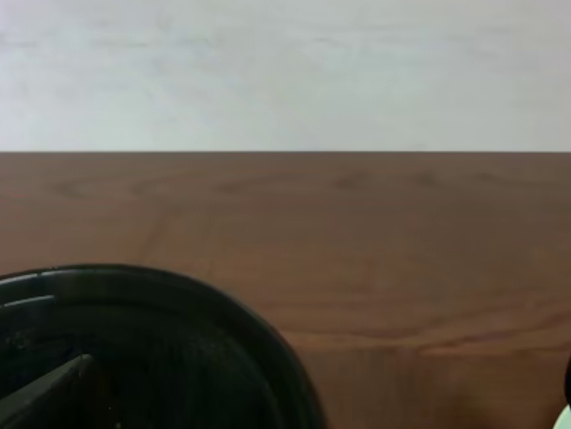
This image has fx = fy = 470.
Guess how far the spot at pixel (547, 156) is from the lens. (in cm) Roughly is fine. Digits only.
58
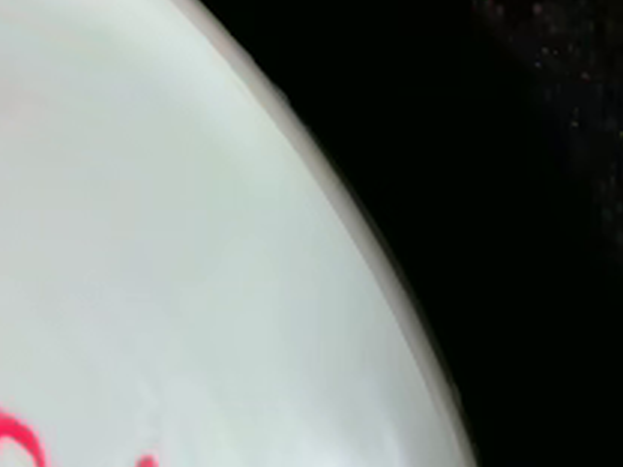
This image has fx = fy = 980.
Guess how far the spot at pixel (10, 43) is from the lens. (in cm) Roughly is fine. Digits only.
11
